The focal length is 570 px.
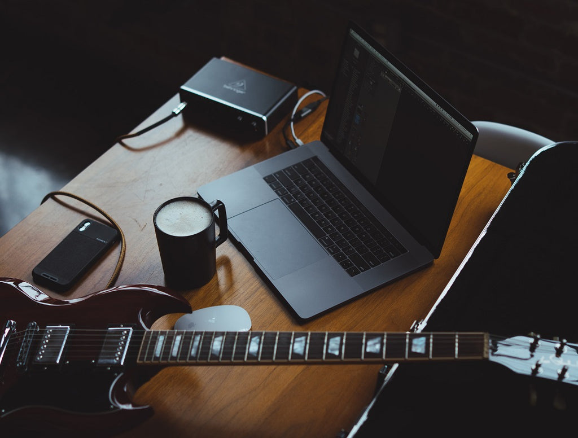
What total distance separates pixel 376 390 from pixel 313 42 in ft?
5.35

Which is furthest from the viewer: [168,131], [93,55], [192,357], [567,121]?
[93,55]

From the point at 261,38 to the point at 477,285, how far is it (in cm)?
167

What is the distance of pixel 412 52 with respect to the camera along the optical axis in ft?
6.62

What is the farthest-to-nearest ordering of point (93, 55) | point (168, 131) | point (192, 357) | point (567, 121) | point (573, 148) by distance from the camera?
point (93, 55), point (567, 121), point (168, 131), point (573, 148), point (192, 357)

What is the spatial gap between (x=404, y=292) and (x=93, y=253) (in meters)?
0.57

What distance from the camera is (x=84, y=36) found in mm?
2754

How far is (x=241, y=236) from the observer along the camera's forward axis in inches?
42.3

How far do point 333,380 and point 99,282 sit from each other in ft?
1.46

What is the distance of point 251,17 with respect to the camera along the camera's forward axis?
2271mm

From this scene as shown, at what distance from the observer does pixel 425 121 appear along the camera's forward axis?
979 millimetres

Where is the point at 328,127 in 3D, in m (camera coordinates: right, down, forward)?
(0.08, -0.19, 1.21)

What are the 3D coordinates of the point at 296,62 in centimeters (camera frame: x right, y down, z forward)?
(3, -63, 229)

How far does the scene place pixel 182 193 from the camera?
1.18 meters

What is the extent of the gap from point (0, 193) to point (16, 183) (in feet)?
0.23

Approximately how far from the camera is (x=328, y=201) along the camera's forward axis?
1131mm

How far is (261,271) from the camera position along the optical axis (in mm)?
1019

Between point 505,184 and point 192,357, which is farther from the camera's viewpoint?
point 505,184

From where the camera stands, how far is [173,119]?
53.0 inches

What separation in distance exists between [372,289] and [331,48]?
4.59 ft

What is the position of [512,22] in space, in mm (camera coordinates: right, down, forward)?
(704, -619, 1793)

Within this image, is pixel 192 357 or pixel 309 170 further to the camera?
pixel 309 170

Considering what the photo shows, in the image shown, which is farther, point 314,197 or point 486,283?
point 314,197
